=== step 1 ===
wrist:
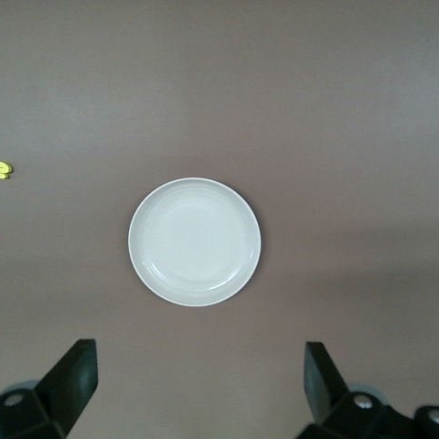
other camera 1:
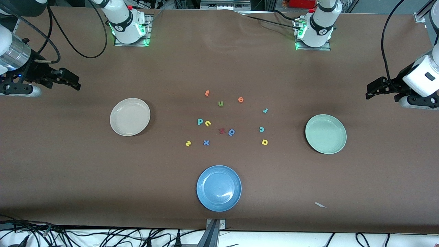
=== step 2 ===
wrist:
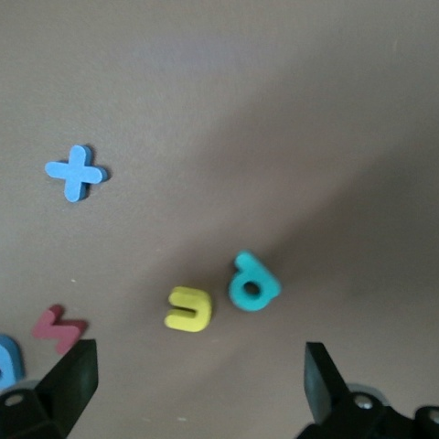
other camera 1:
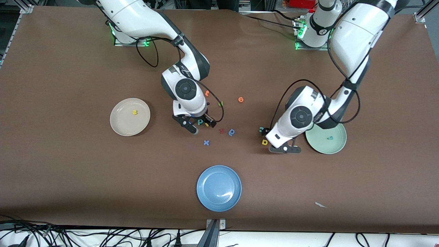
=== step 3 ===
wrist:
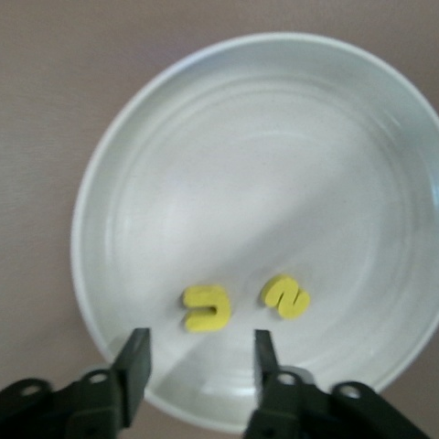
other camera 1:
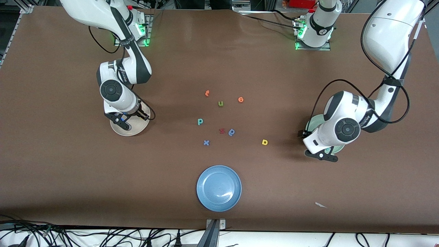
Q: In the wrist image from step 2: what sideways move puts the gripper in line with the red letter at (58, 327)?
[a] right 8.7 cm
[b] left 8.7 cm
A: b
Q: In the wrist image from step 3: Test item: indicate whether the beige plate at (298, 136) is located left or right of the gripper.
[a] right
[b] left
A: a
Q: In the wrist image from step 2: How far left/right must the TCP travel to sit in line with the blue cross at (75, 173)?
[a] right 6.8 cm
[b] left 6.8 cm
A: b
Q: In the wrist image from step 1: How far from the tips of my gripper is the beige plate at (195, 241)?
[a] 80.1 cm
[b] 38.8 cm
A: b
